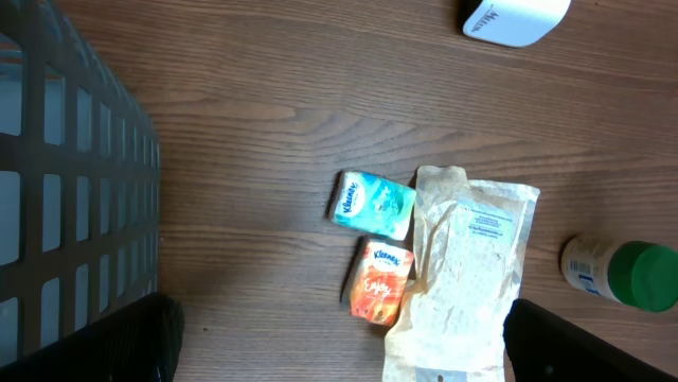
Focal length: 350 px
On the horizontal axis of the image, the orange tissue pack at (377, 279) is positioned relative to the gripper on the right.
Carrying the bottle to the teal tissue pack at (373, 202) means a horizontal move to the left in the frame.
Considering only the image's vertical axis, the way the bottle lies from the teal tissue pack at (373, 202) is down.
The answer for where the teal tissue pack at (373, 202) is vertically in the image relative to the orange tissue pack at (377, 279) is up.
